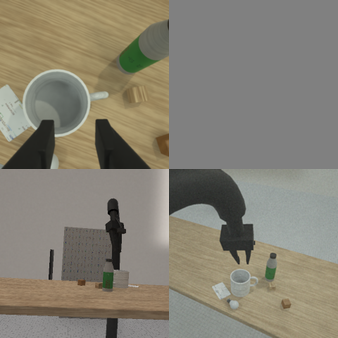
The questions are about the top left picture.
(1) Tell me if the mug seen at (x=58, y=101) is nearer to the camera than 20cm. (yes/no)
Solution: no
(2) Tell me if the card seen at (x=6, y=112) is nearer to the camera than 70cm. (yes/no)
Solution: yes
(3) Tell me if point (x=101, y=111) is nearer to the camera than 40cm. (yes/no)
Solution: yes
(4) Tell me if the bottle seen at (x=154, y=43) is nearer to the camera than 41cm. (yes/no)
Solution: yes
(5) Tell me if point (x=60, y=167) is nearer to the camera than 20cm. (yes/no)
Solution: no
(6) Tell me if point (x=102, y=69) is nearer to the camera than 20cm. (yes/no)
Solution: no
